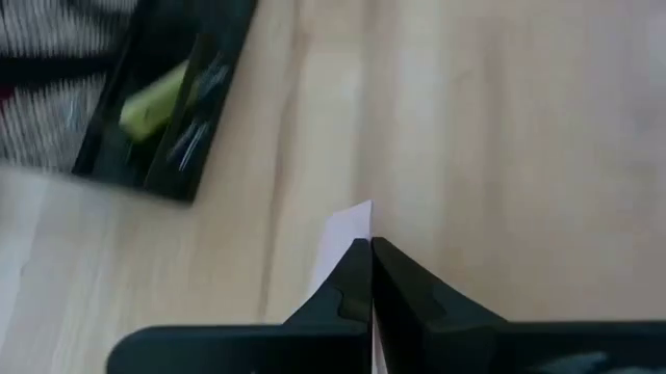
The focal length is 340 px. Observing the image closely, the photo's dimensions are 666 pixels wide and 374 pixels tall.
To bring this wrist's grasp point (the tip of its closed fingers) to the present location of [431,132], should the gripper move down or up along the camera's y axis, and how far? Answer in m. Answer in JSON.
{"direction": "up", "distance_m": 0.049}

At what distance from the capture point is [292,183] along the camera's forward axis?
0.189 metres

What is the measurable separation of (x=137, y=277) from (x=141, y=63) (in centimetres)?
13.0

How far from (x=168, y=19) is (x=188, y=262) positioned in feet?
0.486

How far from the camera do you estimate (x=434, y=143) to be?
0.563 feet

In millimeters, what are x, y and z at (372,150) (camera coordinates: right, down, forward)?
(19, -22, 181)

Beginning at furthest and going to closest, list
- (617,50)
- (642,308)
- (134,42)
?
(134,42), (617,50), (642,308)

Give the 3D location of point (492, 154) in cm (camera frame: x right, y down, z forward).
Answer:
(7.6, -1.7, 16.2)

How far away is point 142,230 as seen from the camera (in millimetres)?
212

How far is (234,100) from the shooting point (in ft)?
0.704

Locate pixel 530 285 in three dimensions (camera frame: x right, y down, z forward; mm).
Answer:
(85, 41, 145)

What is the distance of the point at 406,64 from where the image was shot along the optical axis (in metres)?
0.186

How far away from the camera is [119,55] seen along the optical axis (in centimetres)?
19.2

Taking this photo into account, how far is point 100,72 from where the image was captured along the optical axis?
7.29 inches

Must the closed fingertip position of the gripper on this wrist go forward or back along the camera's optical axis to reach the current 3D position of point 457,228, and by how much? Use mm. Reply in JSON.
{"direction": "forward", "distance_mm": 50}

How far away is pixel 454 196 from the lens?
0.163m

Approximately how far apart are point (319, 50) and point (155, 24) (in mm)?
101

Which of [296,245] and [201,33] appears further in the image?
[201,33]

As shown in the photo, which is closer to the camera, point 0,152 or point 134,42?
point 0,152

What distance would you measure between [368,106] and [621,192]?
0.123m

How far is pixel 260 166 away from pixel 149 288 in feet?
0.326

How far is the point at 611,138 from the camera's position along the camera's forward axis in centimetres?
14.9

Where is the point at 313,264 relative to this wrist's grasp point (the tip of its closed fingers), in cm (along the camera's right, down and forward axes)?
(-2.2, 1.9, 6.5)

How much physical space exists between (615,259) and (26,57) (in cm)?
27.9

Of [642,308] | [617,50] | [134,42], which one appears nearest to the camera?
[642,308]

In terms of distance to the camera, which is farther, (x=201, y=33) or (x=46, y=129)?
(x=201, y=33)

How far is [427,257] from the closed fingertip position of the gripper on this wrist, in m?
0.062
